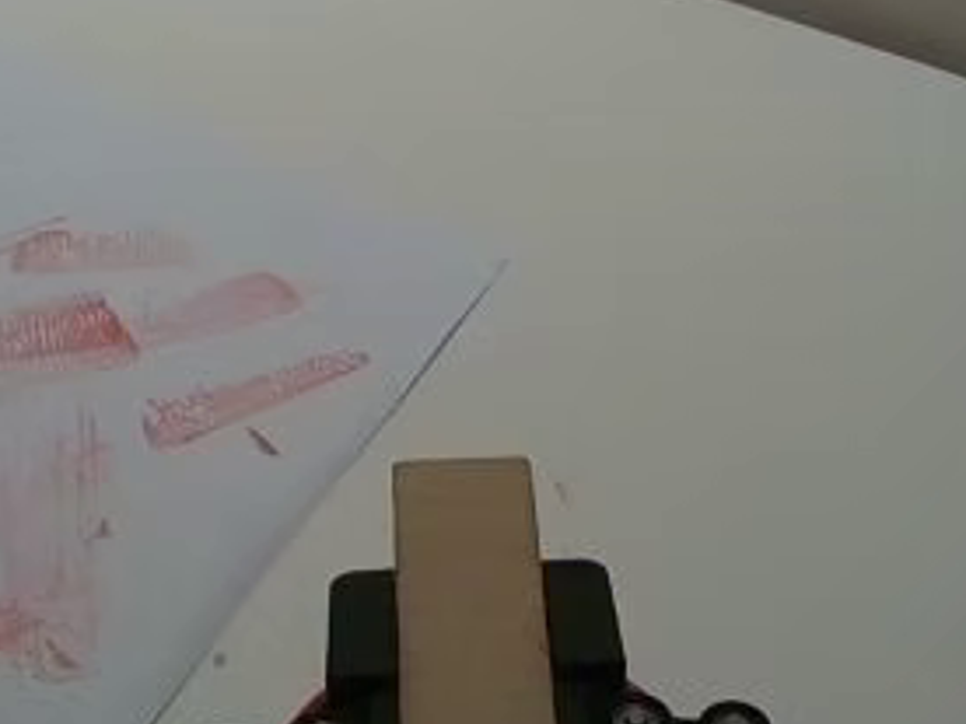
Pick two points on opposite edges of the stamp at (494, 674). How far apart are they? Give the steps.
Actual size ≈ 1.7 cm
Opposite edges: (398, 680), (555, 671)
Apparent size = √((555 − 398)² + (680 − 671)²) = 157 px
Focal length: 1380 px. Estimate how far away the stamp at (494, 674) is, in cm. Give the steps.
Distance from the camera = focal length × actual size / apparent size = 1380 × 1.7 / 157 = 14.9 cm
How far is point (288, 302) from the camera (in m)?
0.255
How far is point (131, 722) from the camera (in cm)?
19.2
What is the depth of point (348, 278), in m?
0.262
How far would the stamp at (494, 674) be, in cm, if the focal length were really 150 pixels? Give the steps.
Distance from the camera = focal length × actual size / apparent size = 150 × 1.7 / 157 = 1.6 cm
